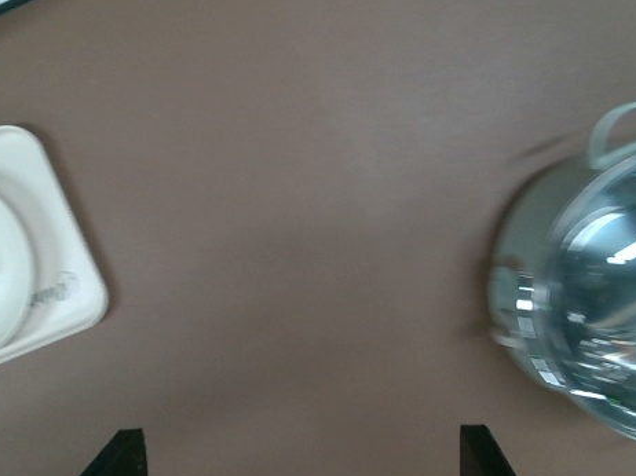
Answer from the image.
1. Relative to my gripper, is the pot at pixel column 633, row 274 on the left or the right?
Right
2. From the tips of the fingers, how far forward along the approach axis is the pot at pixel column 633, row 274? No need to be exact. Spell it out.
Thirty-two centimetres
